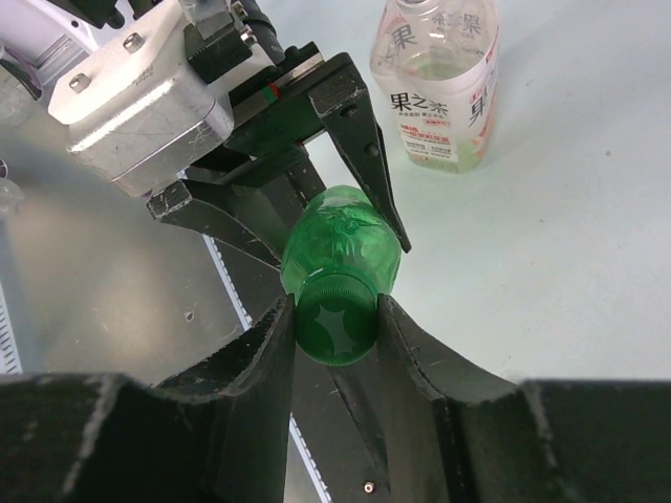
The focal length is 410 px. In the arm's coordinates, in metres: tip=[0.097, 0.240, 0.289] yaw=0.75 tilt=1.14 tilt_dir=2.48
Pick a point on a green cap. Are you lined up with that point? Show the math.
Green cap: pixel (337, 309)
Where the gripper would land if it went straight down: (336, 300)
Gap right in the picture ≈ 0.006 m
Gap up in the picture ≈ -0.005 m
Picture right, in the arm's axes = (cos(yaw), sin(yaw)) = (cos(0.75), sin(0.75)) = (0.732, 0.682)
Picture up, in the arm's axes = (-sin(yaw), cos(yaw)) = (-0.682, 0.732)
Move = gap right × picture right + gap up × picture up = 0.006 × (0.732, 0.682) + (-0.005) × (-0.682, 0.732) = (0.008, 0.000) m
Goal = tip + move = (0.097, 0.240) + (0.008, 0.000) = (0.105, 0.240) m
Length of the move = √(0.008² + 0.000²) = 0.008 m
Lined up (within 0.02 m)? 0.008 < 0.02, so yes
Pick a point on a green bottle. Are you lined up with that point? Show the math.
Green bottle: pixel (341, 256)
Where the gripper would land if it went straight down: (336, 300)
Gap right in the picture ≈ -0.006 m
Gap up in the picture ≈ 0.021 m
Picture right, in the arm's axes = (cos(yaw), sin(yaw)) = (cos(0.75), sin(0.75)) = (0.732, 0.682)
Picture up, in the arm's axes = (-sin(yaw), cos(yaw)) = (-0.682, 0.732)
Move = gap right × picture right + gap up × picture up = -0.006 × (0.732, 0.682) + 0.021 × (-0.682, 0.732) = (-0.019, 0.011) m
Goal = tip + move = (0.097, 0.240) + (-0.019, 0.011) = (0.078, 0.251) m
Length of the move = √((-0.019)² + 0.011²) = 0.022 m
Lined up (within 0.02 m)? 0.022 ≥ 0.02, so no
